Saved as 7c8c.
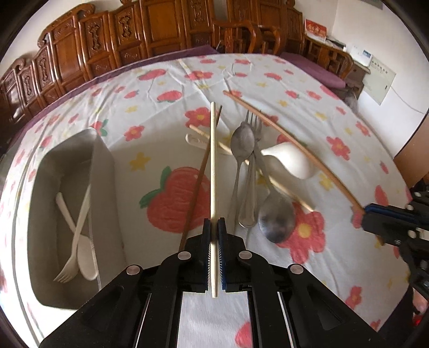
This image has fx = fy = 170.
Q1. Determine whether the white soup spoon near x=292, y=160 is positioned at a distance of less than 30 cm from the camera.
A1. Yes.

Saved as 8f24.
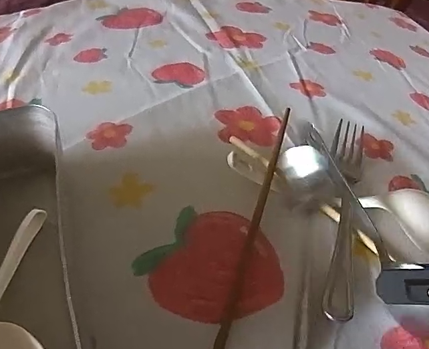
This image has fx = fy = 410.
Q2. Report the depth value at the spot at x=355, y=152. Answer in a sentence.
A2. The depth of the spot at x=355, y=152 is 32.4 cm.

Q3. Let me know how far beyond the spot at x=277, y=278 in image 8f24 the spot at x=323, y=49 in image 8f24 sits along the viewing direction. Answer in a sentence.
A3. Along the optical axis, the spot at x=323, y=49 in image 8f24 is offset behind the spot at x=277, y=278 in image 8f24 by 24.4 cm.

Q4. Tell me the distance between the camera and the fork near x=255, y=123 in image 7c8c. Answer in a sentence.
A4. From the lens, the fork near x=255, y=123 in image 7c8c is about 23.8 cm away.

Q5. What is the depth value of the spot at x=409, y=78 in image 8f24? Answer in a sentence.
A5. The estimated depth of the spot at x=409, y=78 in image 8f24 from the camera is 45.7 cm.

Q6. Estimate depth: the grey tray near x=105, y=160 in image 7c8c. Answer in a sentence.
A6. Seen from the camera, the grey tray near x=105, y=160 in image 7c8c lies at a depth of 16.5 cm.

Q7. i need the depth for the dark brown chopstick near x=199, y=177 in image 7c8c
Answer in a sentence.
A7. Relative to the camera, the dark brown chopstick near x=199, y=177 in image 7c8c sits at a depth of 18.8 cm.

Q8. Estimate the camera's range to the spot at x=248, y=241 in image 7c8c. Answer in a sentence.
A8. The camera is separated from the spot at x=248, y=241 in image 7c8c by 15.1 cm.

